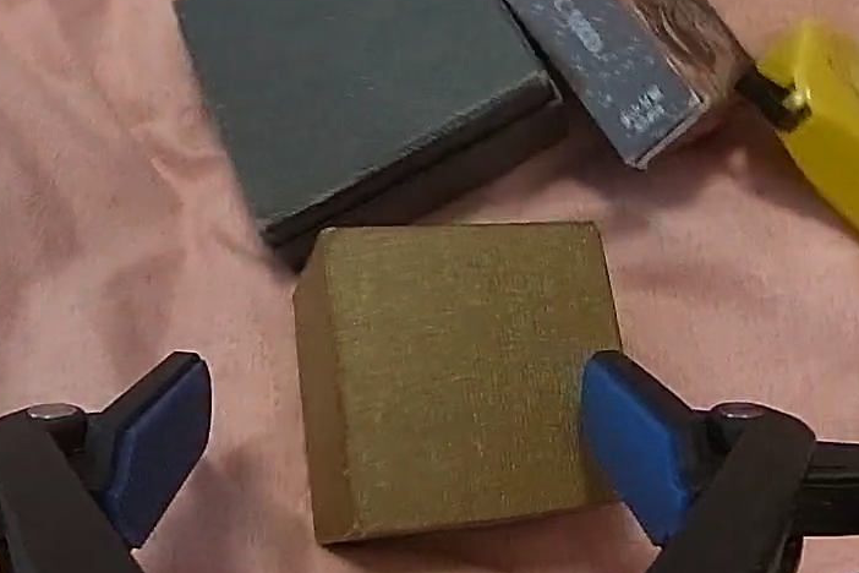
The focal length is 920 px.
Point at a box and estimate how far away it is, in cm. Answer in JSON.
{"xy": [443, 343], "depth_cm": 16.6}
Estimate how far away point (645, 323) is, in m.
0.193
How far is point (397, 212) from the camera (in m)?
0.200
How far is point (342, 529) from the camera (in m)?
0.158
